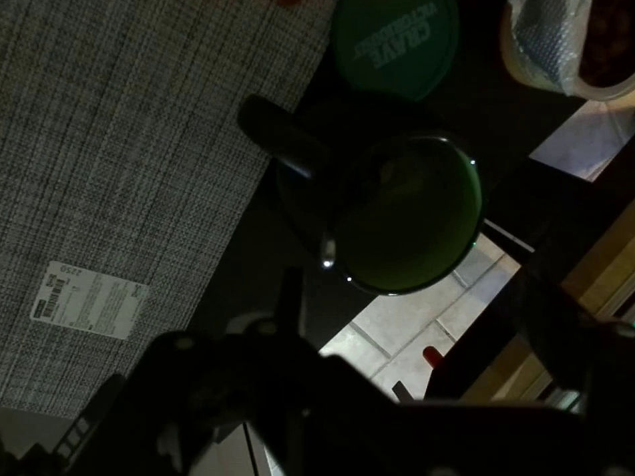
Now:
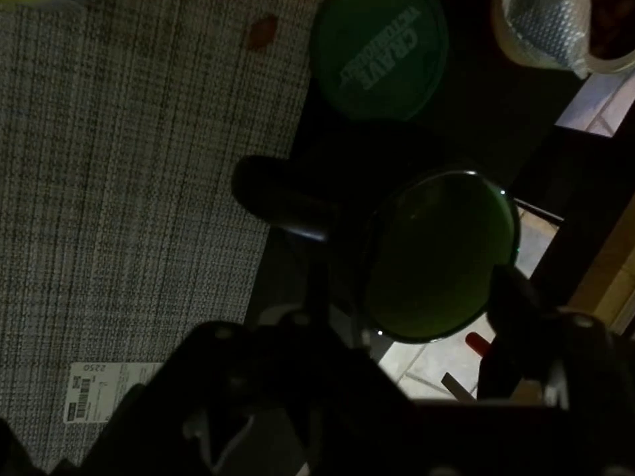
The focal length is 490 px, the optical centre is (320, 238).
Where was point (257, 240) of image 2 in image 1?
[248, 185]
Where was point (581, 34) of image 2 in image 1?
[573, 55]
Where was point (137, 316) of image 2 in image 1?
[122, 230]
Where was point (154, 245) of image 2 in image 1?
[152, 166]
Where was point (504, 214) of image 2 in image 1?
[474, 186]
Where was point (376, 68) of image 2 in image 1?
[389, 50]
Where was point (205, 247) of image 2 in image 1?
[199, 180]
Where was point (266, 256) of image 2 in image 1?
[252, 203]
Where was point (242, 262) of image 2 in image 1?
[230, 203]
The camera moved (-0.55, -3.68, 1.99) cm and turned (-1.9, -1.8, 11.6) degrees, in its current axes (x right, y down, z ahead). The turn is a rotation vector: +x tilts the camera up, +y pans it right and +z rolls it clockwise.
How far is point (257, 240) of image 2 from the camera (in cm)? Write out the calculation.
Same point in image 1: (248, 185)
Lens distortion: small
Corrected for the turn = (248, 185) rotated by (1.9, 1.8, -11.6) degrees = (253, 183)
Shift in y = 183 - 240 = -57 px
Pixels from centre = 183 - 238 = -55 px
Depth = (focal length × move down - pixels from centre × move ahead) / shift = (490 × (-3.68) - (-55) × 1.99) / (-57) = (-1803.2 - (-109.45)) / (-57) = -1693.75 / (-57) = 29.7 cm
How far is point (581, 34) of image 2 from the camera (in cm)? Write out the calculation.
Same point in image 1: (573, 55)
Lens distortion: small
Corrected for the turn = (573, 55) rotated by (1.9, 1.8, -11.6) degrees = (551, -17)
Shift in y = -17 - 34 = -51 px
Pixels from centre = -17 - 238 = -255 px
Depth = (focal length × move down - pixels from centre × move ahead) / shift = (490 × (-3.68) - (-255) × 1.99) / (-51) = (-1803.2 - (-507.45)) / (-51) = -1295.75 / (-51) = 25.4 cm
